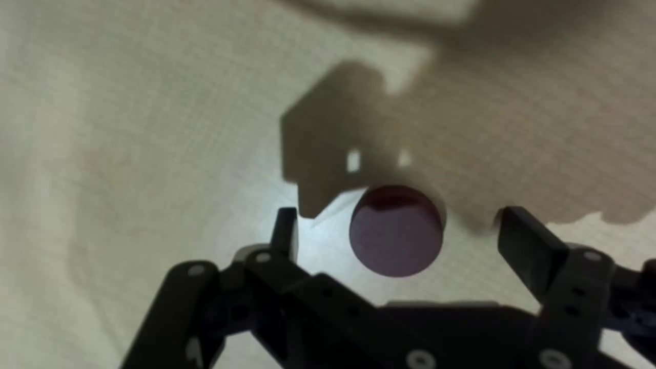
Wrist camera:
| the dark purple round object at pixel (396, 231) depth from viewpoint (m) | 0.16 |
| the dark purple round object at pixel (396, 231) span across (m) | 0.04 |
